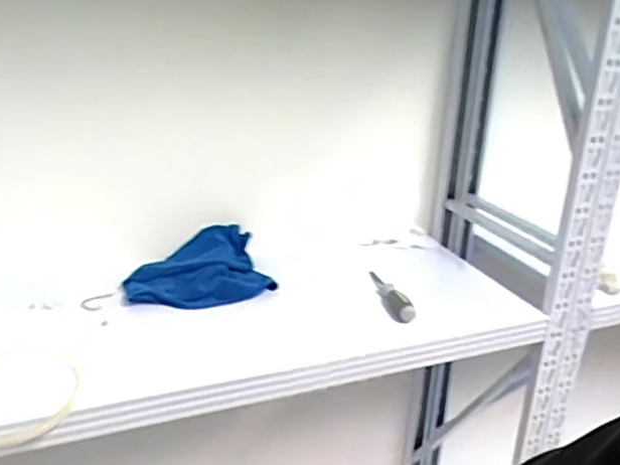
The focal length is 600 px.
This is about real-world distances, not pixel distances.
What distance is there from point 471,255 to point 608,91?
586mm

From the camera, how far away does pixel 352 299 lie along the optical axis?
1.269 m

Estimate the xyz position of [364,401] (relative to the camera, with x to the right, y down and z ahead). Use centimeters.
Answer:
(13.1, 40.1, 141.8)

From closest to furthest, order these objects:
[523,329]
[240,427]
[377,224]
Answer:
[523,329] → [377,224] → [240,427]

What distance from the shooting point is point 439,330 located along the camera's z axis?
4.090 ft

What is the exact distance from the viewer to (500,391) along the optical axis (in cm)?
127.6

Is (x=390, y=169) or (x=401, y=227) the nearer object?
(x=390, y=169)

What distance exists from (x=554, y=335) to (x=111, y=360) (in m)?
0.773

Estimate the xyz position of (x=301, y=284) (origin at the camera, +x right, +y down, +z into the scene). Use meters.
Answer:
(-0.017, 0.108, 1.243)

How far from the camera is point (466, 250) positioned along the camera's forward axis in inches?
55.15

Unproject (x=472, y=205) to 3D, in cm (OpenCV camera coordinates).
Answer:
(35.4, -5.8, 128.7)

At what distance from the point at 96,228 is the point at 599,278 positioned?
94.8 cm

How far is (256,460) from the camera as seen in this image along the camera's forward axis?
4.807 feet

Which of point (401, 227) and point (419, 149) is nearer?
point (419, 149)

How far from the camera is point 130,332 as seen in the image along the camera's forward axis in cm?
101.6

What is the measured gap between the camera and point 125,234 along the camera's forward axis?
1199 millimetres

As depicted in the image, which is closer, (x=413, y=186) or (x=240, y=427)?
(x=413, y=186)

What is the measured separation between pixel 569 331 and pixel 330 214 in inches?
19.29

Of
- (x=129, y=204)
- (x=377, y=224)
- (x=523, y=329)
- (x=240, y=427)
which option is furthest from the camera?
(x=240, y=427)

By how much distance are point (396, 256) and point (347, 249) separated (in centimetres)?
10.6

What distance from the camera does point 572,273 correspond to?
1.012 m

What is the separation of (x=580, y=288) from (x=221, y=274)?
0.631 metres

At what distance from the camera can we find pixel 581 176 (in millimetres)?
943
